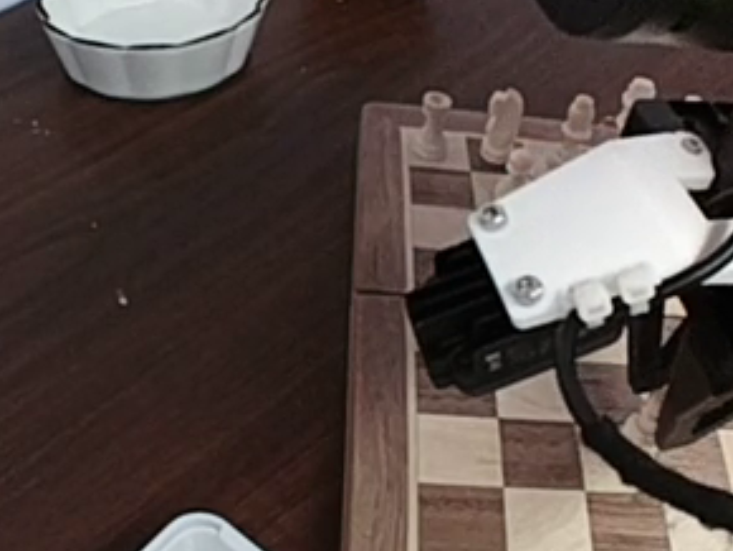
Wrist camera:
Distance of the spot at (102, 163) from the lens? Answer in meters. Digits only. 0.434
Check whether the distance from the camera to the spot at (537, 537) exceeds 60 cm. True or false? False
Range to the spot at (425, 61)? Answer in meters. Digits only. 0.534
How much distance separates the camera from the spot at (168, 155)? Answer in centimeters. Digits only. 44.3
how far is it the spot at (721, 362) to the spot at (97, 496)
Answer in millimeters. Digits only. 219
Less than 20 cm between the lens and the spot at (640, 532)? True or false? False
